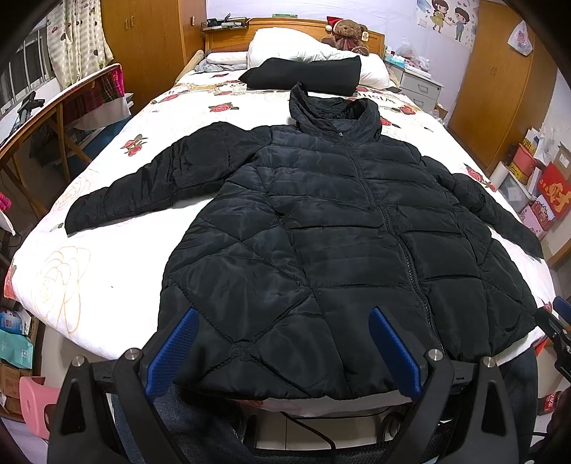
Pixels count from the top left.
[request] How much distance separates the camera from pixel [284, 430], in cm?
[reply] 45.6 centimeters
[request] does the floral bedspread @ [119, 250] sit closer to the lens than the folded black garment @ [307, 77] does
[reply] yes
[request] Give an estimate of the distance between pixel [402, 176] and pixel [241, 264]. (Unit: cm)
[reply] 33.9 centimeters
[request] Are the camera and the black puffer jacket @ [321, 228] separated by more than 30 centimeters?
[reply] no
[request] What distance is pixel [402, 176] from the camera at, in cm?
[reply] 35.1 centimeters
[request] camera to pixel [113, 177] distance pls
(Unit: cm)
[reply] 41.1 centimeters
